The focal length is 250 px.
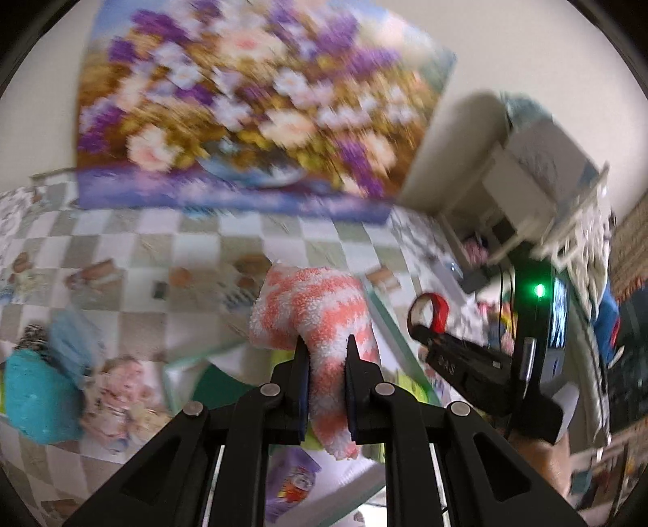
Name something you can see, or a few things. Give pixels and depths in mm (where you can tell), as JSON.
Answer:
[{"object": "teal pouch", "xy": [37, 401]}, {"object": "checked table", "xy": [195, 247], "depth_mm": 313}, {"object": "shallow white tray", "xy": [395, 328], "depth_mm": 337}, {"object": "light-blue cloth", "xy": [75, 337]}, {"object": "fluffy pink-and-white zigzag cloth", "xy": [314, 308], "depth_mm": 124}]

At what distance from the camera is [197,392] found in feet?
0.656

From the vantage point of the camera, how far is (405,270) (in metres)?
0.449

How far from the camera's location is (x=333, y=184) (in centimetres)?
39.6

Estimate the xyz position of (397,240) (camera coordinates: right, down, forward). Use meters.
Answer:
(0.151, -0.077, 0.486)

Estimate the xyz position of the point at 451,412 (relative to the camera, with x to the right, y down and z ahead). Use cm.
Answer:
(4.1, 4.2, 6.3)

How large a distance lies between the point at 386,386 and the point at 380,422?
0.55 inches

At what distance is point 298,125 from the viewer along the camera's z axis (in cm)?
31.0

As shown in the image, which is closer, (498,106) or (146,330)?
(146,330)

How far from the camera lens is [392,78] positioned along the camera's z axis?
28.4cm

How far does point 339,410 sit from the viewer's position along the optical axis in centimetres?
9.5

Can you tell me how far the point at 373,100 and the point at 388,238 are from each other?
0.868 feet

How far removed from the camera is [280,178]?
14.20 inches

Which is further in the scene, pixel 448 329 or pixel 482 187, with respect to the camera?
pixel 482 187

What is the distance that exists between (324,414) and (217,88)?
36.7cm

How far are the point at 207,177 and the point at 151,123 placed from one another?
0.417 ft

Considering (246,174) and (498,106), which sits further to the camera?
(498,106)

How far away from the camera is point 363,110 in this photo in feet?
1.038
